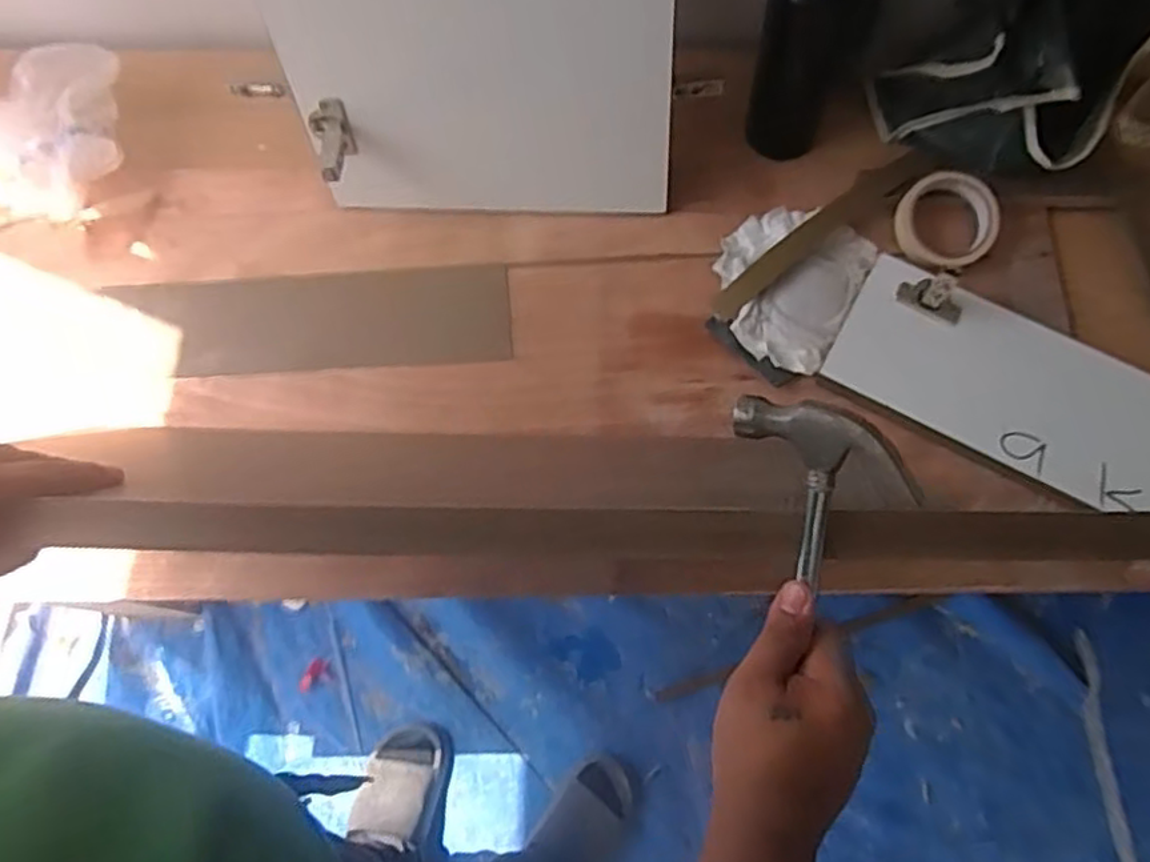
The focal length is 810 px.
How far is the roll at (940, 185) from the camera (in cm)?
81.9
